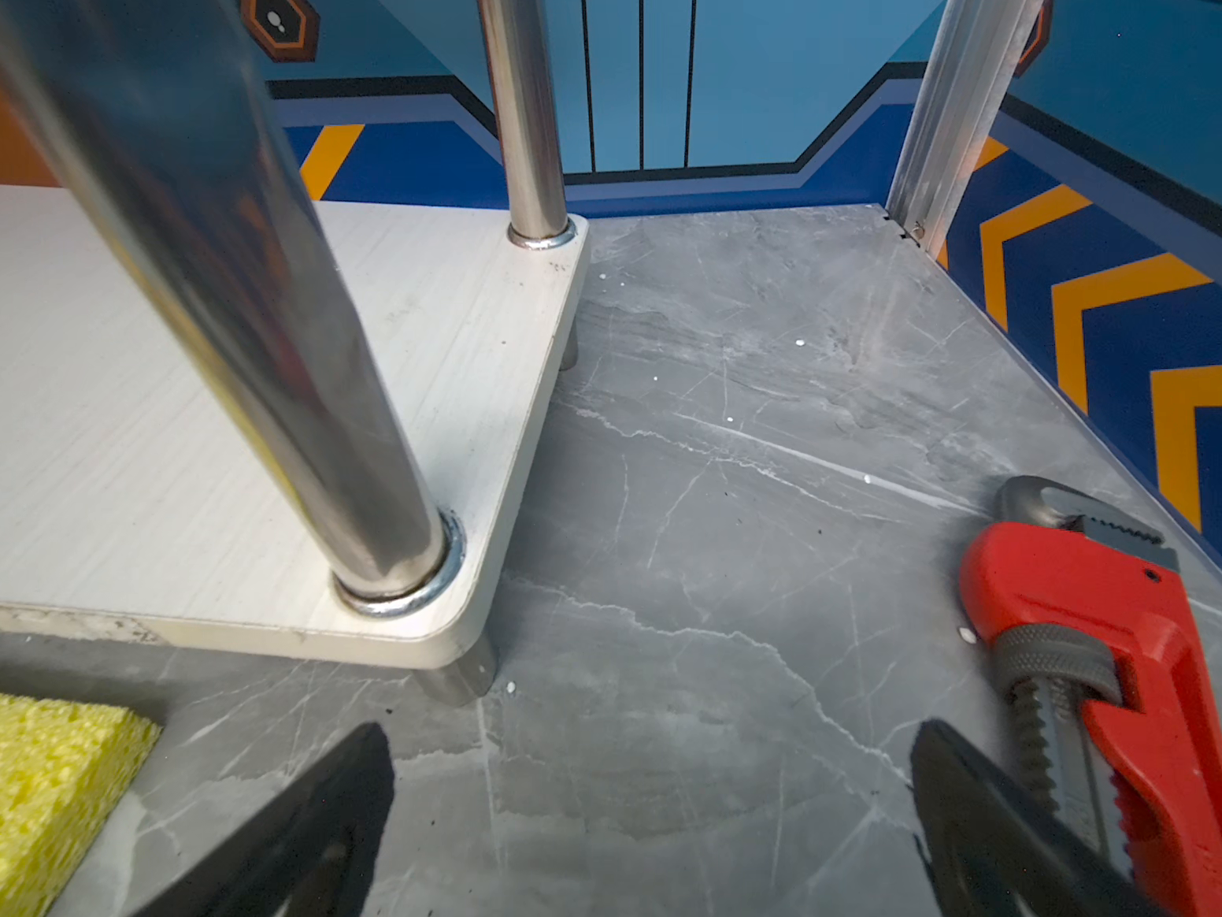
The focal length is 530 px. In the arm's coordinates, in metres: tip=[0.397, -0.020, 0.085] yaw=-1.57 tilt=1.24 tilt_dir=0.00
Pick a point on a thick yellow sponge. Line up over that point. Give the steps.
Thick yellow sponge: pixel (24, 770)
Going straight down, the gripper lands at: (651, 844)
Error right in the image ≈ -0.173 m
Error up in the image ≈ 0.010 m
Image right, in the arm's axes = (cos(yaw), sin(yaw)) = (cos(-1.57), sin(-1.57)) = (0.001, -1.000)
Image up, in the arm's axes = (-sin(yaw), cos(yaw)) = (1.000, 0.001)
Move = error right × image right + error up × image up = -0.173 × (0.001, -1.000) + 0.010 × (1.000, 0.001) = (0.010, 0.173) m
Target = tip + move = (0.397, -0.020) + (0.010, 0.173) = (0.407, 0.153) m
Length of the move = √(0.010² + 0.173²) = 0.173 m
Lined up before the move (within 0.02 m)? 0.173 ≥ 0.02, so no
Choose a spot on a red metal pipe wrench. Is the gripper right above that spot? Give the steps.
Red metal pipe wrench: pixel (1074, 595)
Going straight down, the gripper lands at: (651, 844)
Error right in the image ≈ 0.139 m
Error up in the image ≈ 0.062 m
Image right, in the arm's axes = (cos(yaw), sin(yaw)) = (cos(-1.57), sin(-1.57)) = (0.001, -1.000)
Image up, in the arm's axes = (-sin(yaw), cos(yaw)) = (1.000, 0.001)
Move = error right × image right + error up × image up = 0.139 × (0.001, -1.000) + 0.062 × (1.000, 0.001) = (0.062, -0.139) m
Target = tip + move = (0.397, -0.020) + (0.062, -0.139) = (0.459, -0.159) m
Length of the move = √(0.062² + (-0.139)²) = 0.152 m
Lined up (within 0.02 m)? 0.152 ≥ 0.02, so no
